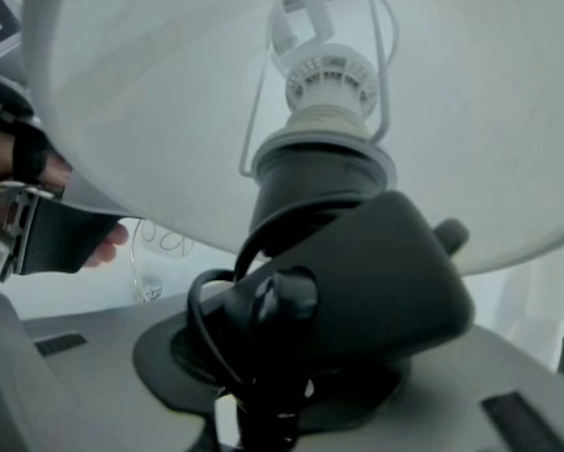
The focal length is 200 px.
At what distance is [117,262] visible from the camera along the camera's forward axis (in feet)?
1.49

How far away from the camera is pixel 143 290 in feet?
1.64

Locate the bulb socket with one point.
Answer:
[323, 172]

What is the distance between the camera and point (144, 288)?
1.646 ft

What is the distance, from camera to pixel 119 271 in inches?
18.28

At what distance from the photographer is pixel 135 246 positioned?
497mm

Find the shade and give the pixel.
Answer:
(403,8)
